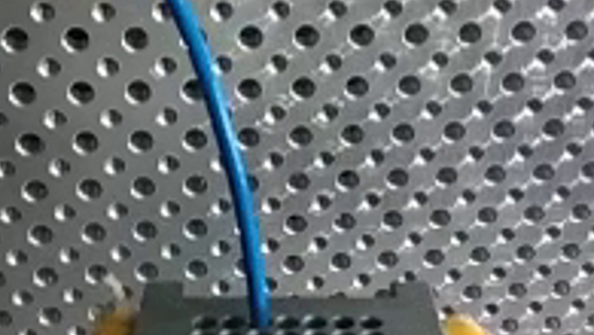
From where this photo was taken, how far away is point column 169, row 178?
around 34.9 centimeters

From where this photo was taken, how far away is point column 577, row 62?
around 35.0 centimeters

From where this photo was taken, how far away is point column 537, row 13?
around 33.8 centimeters

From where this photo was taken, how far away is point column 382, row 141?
around 35.5 centimeters

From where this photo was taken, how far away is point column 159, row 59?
around 33.0 centimeters

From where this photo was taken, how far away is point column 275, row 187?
around 35.8 centimeters

